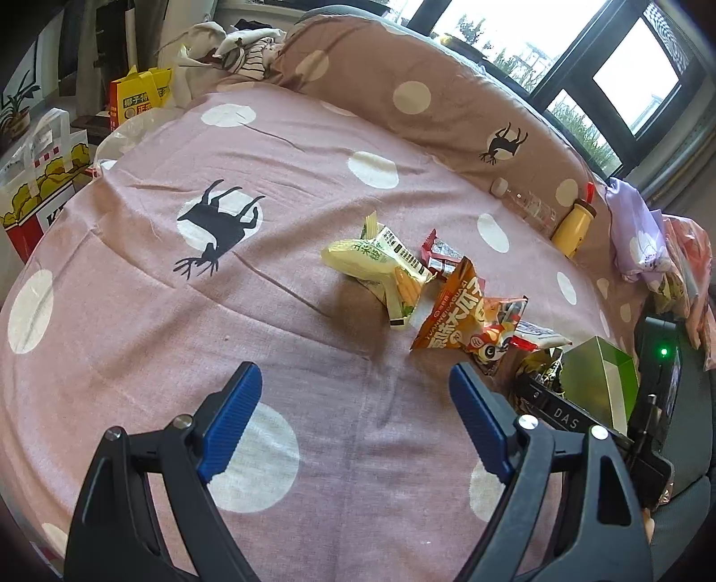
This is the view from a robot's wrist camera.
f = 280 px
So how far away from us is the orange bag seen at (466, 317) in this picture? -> About 0.185 meters.
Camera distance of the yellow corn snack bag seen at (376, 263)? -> Approximately 0.185 meters.
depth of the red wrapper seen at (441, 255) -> That's 0.260 meters.
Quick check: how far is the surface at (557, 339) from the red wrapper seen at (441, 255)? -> About 0.142 meters.
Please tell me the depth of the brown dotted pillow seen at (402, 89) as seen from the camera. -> About 0.382 meters.
